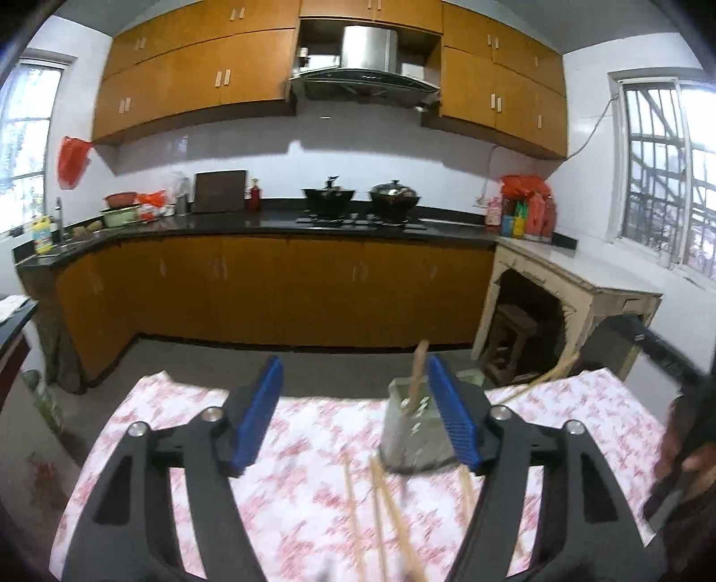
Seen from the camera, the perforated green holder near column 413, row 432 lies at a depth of 0.29 m.
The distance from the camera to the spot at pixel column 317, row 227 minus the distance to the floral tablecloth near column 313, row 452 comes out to 1.01 m.
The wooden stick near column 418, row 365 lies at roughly 0.21 m from the camera.
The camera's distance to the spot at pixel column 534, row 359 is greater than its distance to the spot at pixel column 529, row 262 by 0.35 m.
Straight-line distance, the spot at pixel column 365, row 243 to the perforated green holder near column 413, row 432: 1.18 m.
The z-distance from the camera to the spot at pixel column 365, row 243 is 1.39 m.
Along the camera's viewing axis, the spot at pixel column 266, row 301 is 1.47 m out.
